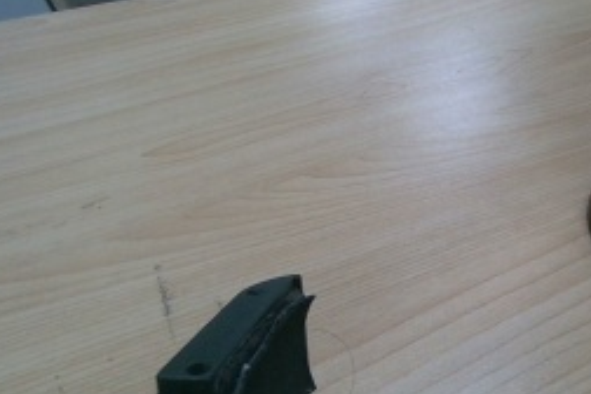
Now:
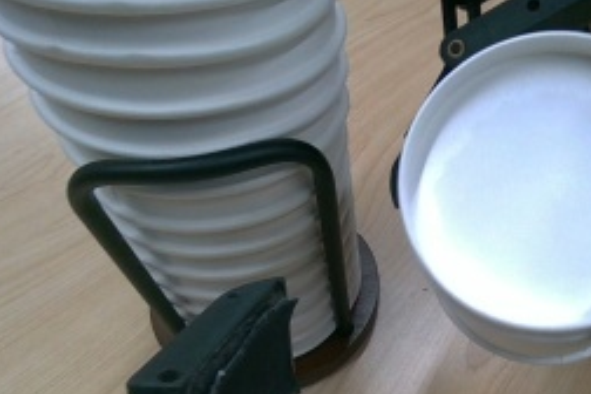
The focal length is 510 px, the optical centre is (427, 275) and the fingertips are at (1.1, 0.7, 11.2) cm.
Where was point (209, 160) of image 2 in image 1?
out of view
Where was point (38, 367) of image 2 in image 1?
[486, 212]
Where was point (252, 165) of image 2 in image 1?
out of view
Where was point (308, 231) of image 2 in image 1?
out of view
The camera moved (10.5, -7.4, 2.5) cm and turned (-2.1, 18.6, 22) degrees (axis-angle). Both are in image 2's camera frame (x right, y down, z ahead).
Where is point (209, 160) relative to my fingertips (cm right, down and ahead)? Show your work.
Match in image 1: out of view, so can't triangulate
Depth ≈ 12.8 cm
Right of the camera = (x - centre x) * depth / focal length = (209 - 427) * 12.8 / 510 = -5.5 cm
Down from the camera = (y - centre y) * depth / focal length = (160 - 275) * 12.8 / 510 = -2.9 cm
From the fingertips = (right, down, depth) - fingertips = (-5.5, -2.9, 12.8) - (1.1, 0.7, 11.2) = (-6.6, -3.6, 1.6) cm
Is that point where the fingertips would close? no
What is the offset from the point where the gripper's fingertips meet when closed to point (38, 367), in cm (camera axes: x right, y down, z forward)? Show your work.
Match in image 1: (486, 212)
Lens distortion: small
Corrected for the turn = (486, 212) rotated by (2.1, -18.6, -22) degrees = (290, 206)
Shift in x = 290 - 38 = 252 px
Pixels from centre = 290 - 427 = -137 px
Depth = (focal length * move right - pixels from centre * move ahead) / shift = (510 * 10.5 - (-137) * 2.5) / 252 = (5355 - (-342.5)) / 252 = 5697.5 / 252 = 22.6 cm
Right of the camera ≈ -17.4 cm
Down from the camera ≈ 4.1 cm
From the fingertips = (right, down, depth) - fingertips = (-17.4, 4.1, 22.6) - (1.1, 0.7, 11.2) = (-18.5, 3.4, 11.4) cm
Is that point where the fingertips would close? no
